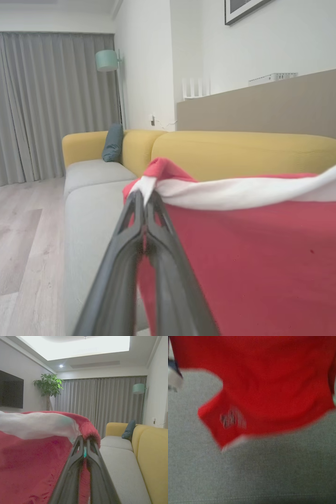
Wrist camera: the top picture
[request] Depth of point (17, 116) from the viewer?
[reply] around 3.10 m
[request] Measure point (17, 116) to point (99, 198), straight line.
[reply] around 2.78 m
[request] Point (231, 111) — depth?
[reply] around 1.30 m
